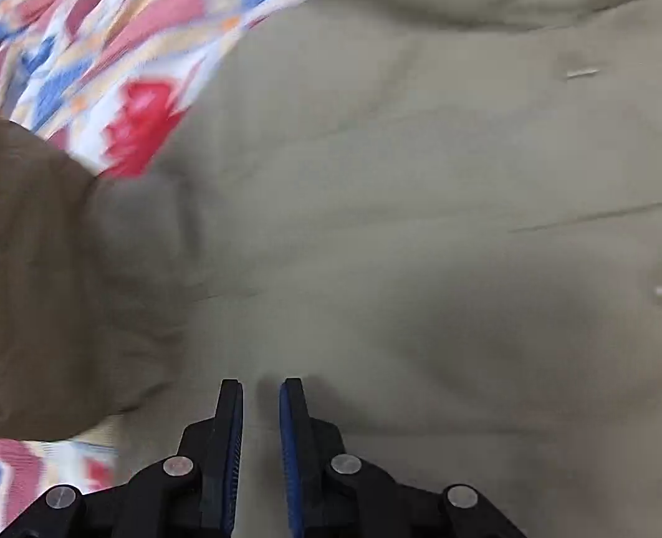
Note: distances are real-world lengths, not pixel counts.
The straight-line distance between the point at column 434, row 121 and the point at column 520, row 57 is 5.9cm.
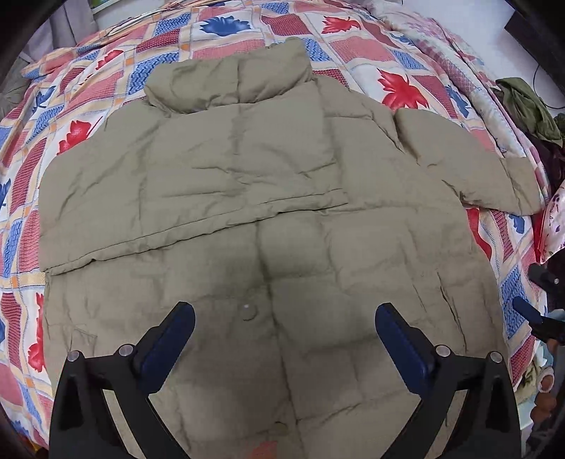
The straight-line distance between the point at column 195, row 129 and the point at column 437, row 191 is 28.0cm.
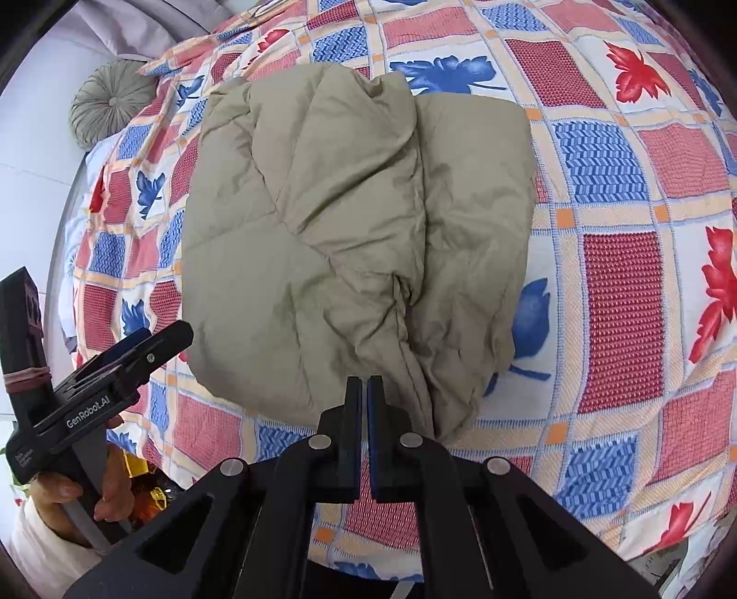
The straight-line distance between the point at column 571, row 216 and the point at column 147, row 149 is 78.6cm.
